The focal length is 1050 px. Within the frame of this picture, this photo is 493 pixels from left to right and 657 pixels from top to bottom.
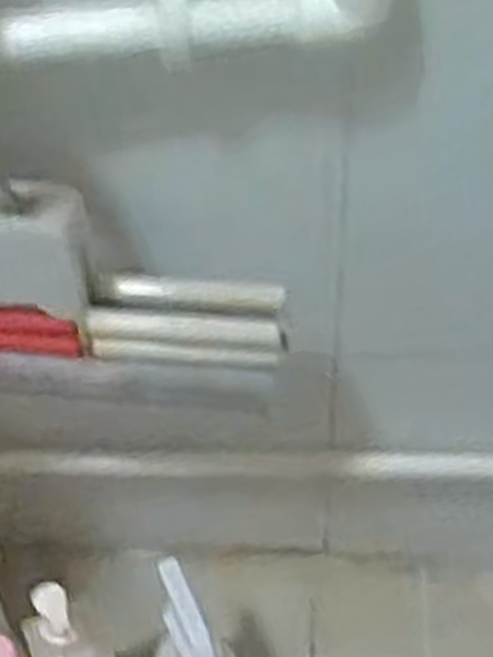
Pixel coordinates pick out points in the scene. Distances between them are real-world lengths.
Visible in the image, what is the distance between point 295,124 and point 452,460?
0.31 meters

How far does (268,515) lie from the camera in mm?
1015

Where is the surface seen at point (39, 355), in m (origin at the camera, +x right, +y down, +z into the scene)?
(-0.128, 0.017, 0.646)

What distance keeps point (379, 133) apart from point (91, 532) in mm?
501

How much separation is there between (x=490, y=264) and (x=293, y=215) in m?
0.12

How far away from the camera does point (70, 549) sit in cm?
96.7

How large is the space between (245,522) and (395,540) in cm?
14.4

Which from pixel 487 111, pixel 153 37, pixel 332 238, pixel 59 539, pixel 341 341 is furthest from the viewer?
pixel 59 539

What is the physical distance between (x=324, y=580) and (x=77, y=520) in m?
0.24

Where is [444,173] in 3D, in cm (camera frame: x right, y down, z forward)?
(11.2, -8.6, 63.3)

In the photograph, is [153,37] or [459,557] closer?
[153,37]

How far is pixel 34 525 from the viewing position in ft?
3.19

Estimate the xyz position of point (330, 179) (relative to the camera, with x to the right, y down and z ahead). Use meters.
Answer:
(0.049, -0.087, 0.656)

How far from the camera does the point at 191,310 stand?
0.63 m

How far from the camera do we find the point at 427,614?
966mm

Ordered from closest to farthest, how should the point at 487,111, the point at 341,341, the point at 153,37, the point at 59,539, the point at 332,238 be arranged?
the point at 153,37, the point at 487,111, the point at 332,238, the point at 341,341, the point at 59,539

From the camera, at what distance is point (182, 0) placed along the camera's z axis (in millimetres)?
543

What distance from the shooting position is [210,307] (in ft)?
2.06

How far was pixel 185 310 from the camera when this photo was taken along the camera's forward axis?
0.63 meters

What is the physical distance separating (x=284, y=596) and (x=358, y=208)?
1.474 feet

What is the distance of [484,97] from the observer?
1.952ft

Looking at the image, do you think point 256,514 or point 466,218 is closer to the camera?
point 466,218

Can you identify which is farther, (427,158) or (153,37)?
(427,158)
